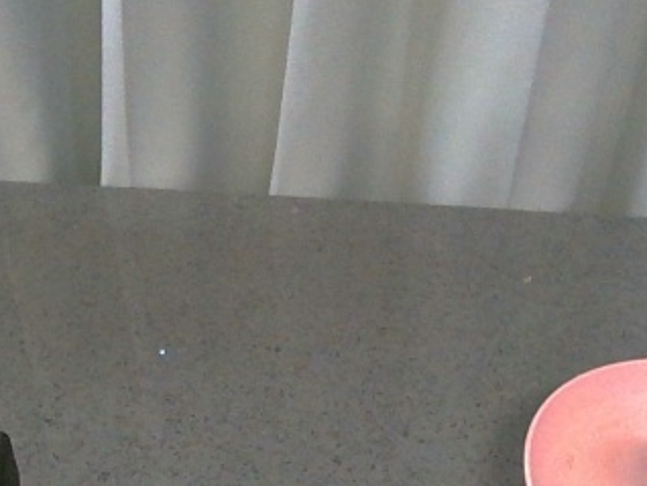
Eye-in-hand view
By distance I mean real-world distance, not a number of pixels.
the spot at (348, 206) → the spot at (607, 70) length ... 0.237m
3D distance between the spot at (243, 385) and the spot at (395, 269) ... 0.184m
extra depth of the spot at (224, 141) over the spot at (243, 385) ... 0.228m
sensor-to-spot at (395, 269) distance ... 0.631m
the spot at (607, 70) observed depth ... 0.679m
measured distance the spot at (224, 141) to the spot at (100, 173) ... 0.130m
